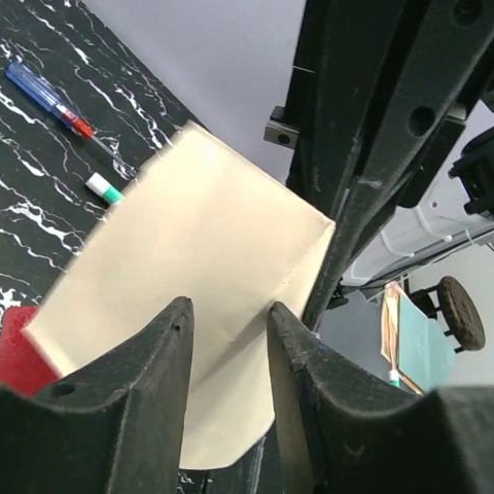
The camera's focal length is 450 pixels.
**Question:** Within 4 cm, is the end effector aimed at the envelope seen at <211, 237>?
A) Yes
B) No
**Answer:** A

